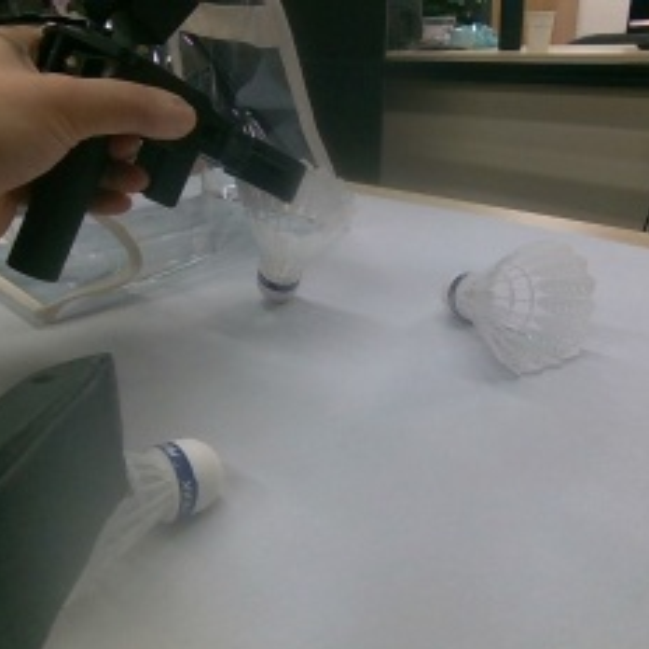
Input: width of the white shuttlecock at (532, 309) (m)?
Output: 0.061 m.
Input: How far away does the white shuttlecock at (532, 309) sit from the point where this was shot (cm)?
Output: 30.5 cm.
